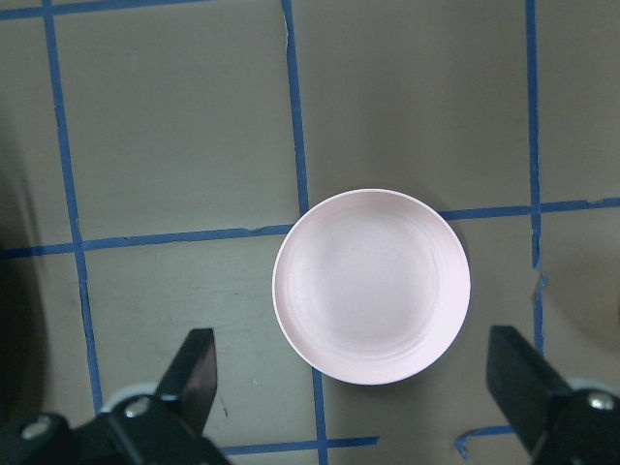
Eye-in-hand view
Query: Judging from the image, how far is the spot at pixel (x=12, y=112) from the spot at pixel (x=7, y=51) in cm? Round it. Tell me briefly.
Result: Just about 6 centimeters.
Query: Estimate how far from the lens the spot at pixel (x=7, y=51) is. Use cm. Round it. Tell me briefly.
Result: Maybe 46 centimeters.
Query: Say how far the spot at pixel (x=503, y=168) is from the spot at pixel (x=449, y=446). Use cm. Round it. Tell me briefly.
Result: 31 centimeters or so.
